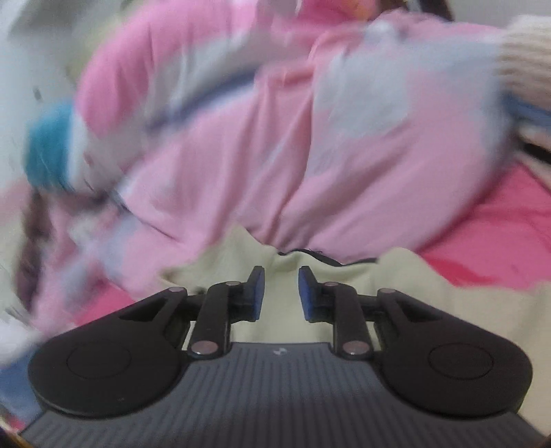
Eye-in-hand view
The range from the camera to the pink bedsheet seen at (x=499, y=241) is 6.9 inches.
The segment joining the crumpled pink quilt seen at (x=275, y=138) and the pink bedsheet seen at (x=499, y=241) has a length of 9.5 inches.
The camera depth at the jacket seen at (x=286, y=275) is 9.6 inches.
The camera depth at the crumpled pink quilt seen at (x=275, y=138) is 9.6 inches.
